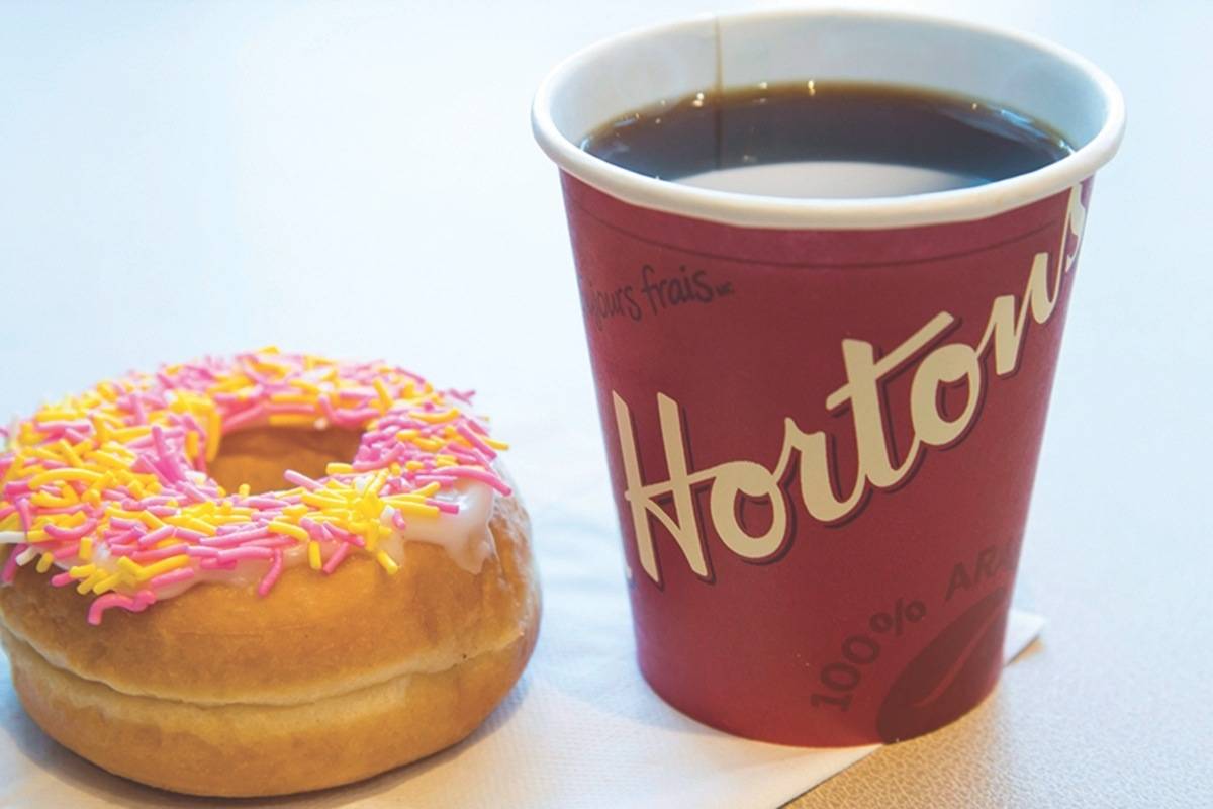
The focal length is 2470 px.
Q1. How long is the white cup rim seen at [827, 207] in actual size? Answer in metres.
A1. Roughly 0.084 m at its longest.

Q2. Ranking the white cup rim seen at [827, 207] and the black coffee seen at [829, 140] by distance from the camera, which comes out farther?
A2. The farther one is the black coffee.

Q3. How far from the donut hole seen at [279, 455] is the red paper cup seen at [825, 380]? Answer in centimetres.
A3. That's roughly 11.6 cm.

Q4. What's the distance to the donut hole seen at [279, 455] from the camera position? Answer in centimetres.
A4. The depth is 44.1 cm.

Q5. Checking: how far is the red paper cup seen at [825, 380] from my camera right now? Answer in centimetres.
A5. Close to 37.1 cm.

